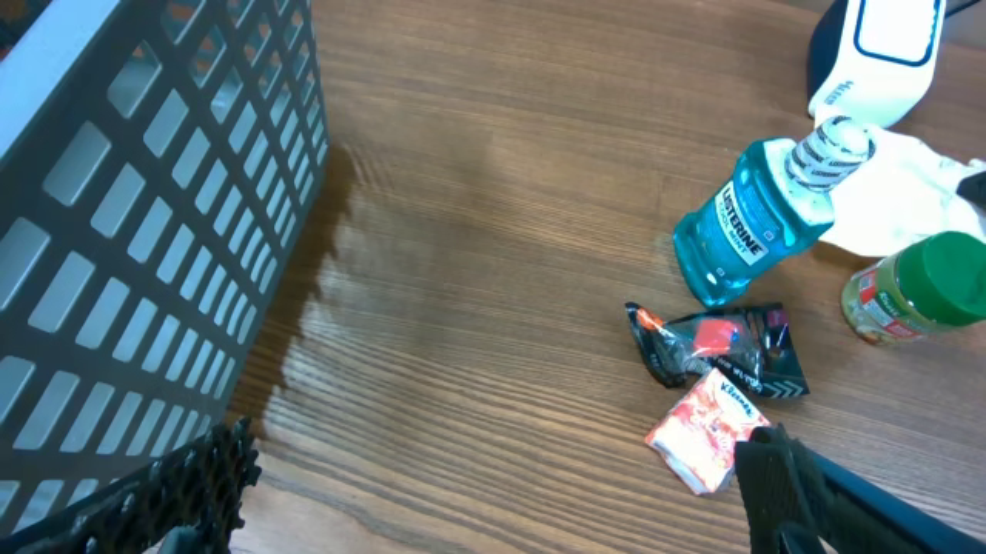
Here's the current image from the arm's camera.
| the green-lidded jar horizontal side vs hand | Right |
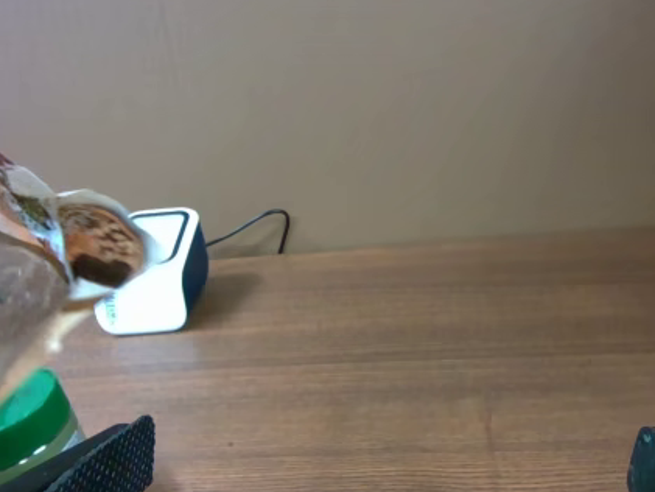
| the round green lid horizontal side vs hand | Left |
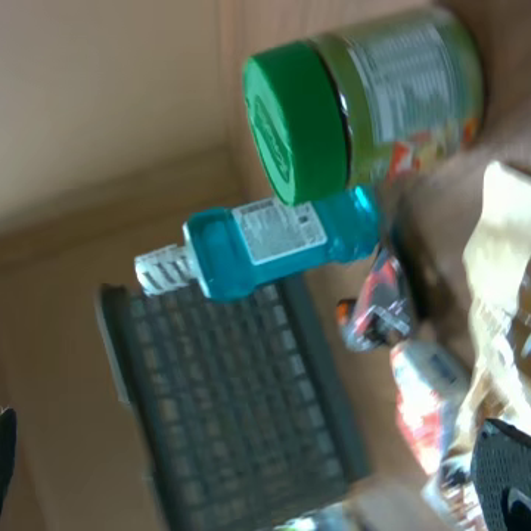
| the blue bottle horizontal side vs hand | Right |
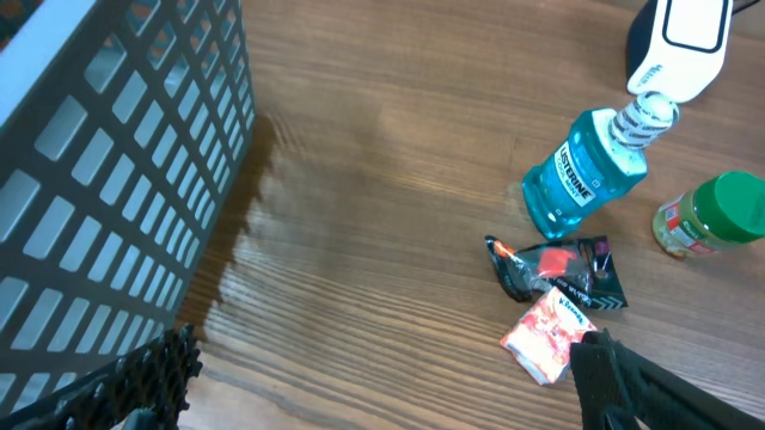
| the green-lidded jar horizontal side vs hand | Right |
